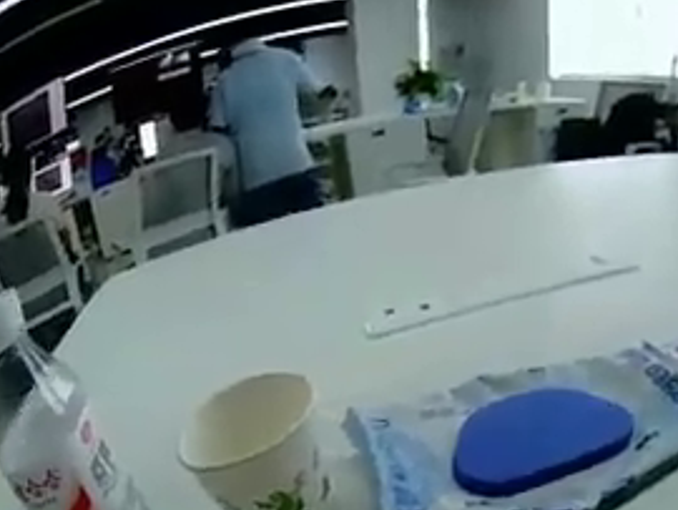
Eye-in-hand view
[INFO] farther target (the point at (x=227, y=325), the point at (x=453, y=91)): point at (x=453, y=91)
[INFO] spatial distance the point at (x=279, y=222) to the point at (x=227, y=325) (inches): 17.3
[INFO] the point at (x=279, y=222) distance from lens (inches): 39.7
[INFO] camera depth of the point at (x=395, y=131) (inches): 125.3
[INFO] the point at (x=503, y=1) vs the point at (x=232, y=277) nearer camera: point at (x=232, y=277)
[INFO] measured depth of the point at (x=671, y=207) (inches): 26.9
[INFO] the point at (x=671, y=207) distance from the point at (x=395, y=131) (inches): 102.0
